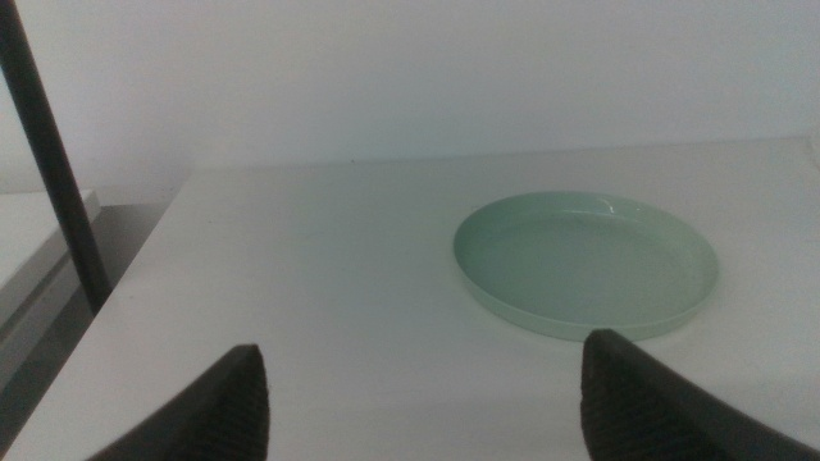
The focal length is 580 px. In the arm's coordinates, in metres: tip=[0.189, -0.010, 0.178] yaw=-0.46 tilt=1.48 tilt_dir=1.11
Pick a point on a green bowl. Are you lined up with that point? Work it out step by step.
Green bowl: at (586, 260)
Where the gripper would land if it went straight down: below the picture
Offset right in the picture ≈ 0.128 m
Offset up in the picture ≈ 0.284 m
Picture right, in the arm's axes = (cos(yaw), sin(yaw)) = (cos(-0.46), sin(-0.46)) = (0.896, -0.444)
Picture up, in the arm's axes = (-sin(yaw), cos(yaw)) = (0.444, 0.896)
Move = offset right * picture right + offset up * picture up = 0.128 * (0.896, -0.444) + 0.284 * (0.444, 0.896) = (0.241, 0.198) m
Target = tip + move = (0.189, -0.010) + (0.241, 0.198) = (0.430, 0.188) m
Distance to move = sqrt(0.241^2 + 0.198^2) = 0.312 m
Lined up (within 0.02 m)? 0.312 >= 0.02, so no
